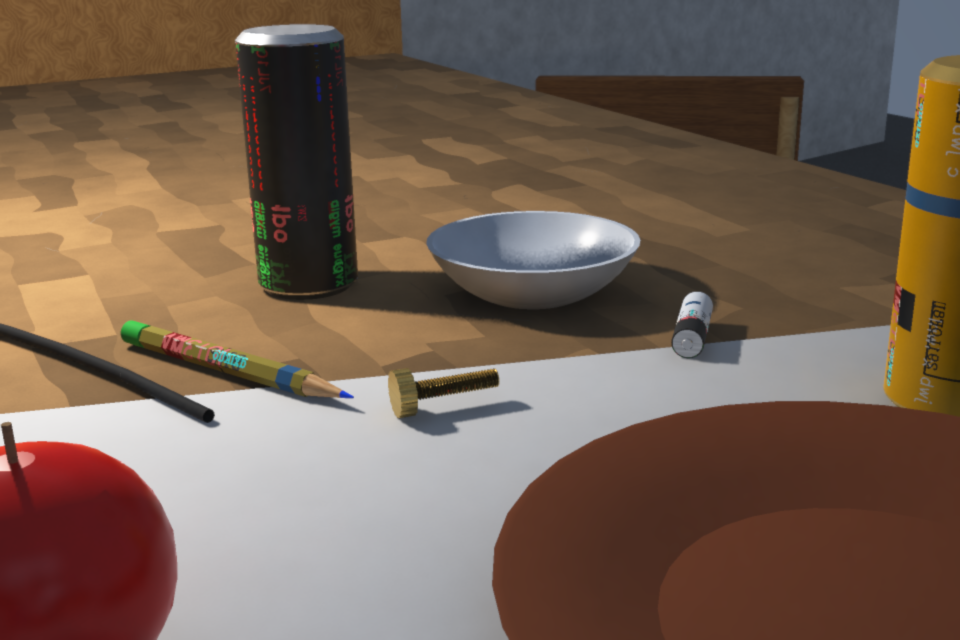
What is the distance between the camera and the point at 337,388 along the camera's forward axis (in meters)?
0.458

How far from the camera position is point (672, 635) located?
12.11 inches

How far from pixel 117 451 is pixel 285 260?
17.3 centimetres

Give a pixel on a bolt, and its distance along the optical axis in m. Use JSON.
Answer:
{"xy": [412, 390], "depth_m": 0.439}

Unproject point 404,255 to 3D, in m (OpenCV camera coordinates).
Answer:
(-0.044, -0.037, 0.654)

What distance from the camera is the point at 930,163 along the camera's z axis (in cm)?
40.5

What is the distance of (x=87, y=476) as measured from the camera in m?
0.278

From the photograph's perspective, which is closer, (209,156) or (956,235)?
(956,235)

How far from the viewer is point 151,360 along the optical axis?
20.17 inches

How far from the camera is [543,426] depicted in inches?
17.27

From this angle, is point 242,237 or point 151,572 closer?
point 151,572

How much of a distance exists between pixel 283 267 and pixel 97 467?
11.79 inches

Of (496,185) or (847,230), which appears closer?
(847,230)

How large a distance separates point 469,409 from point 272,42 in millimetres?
209

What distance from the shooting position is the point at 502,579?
0.998 ft

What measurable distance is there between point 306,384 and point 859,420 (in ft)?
0.705

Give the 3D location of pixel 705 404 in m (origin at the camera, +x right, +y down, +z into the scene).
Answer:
(0.091, 0.034, 0.455)

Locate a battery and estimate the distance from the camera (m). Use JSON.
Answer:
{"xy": [692, 325], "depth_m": 0.498}

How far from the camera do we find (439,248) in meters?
0.587
